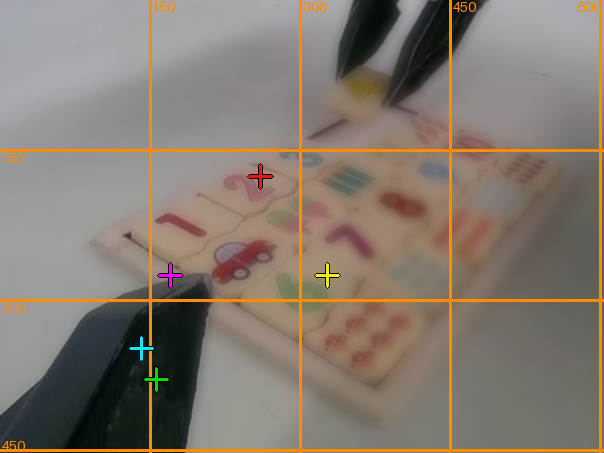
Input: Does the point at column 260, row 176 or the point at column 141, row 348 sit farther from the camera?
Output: the point at column 260, row 176
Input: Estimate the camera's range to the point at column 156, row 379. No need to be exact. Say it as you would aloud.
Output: eight centimetres
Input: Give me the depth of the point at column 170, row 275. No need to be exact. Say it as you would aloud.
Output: twenty-one centimetres
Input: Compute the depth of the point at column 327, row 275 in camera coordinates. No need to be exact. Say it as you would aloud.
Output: twenty-one centimetres
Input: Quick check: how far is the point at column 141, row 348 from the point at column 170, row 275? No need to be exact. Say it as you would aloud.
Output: fourteen centimetres
